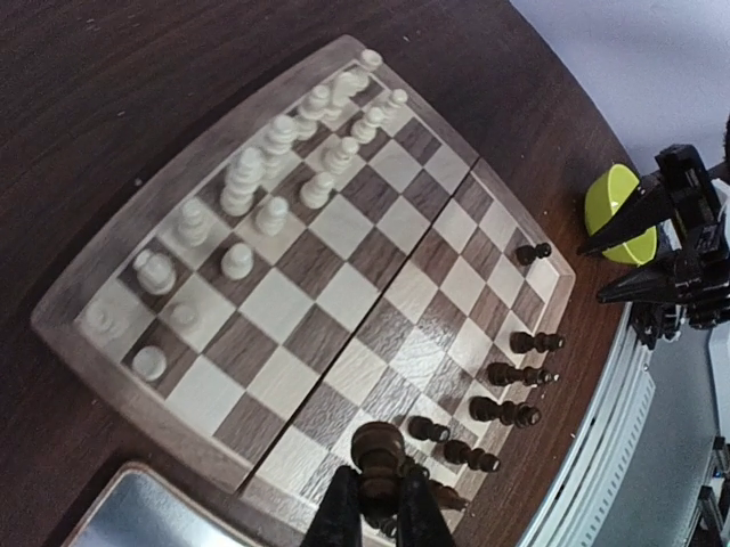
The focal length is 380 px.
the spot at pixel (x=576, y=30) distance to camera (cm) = 41.3
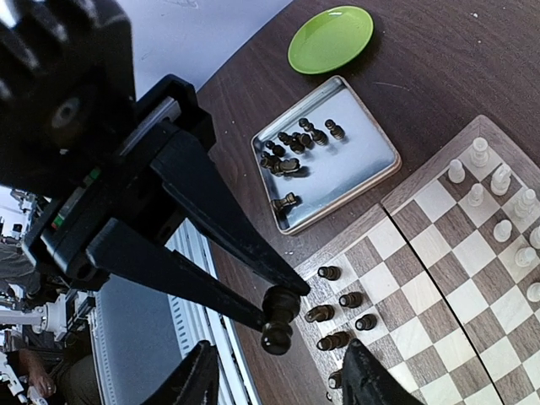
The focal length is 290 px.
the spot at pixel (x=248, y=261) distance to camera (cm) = 10.7
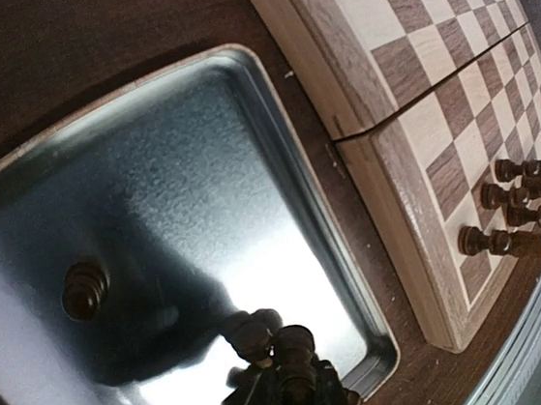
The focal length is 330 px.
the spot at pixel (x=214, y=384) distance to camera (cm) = 11.8
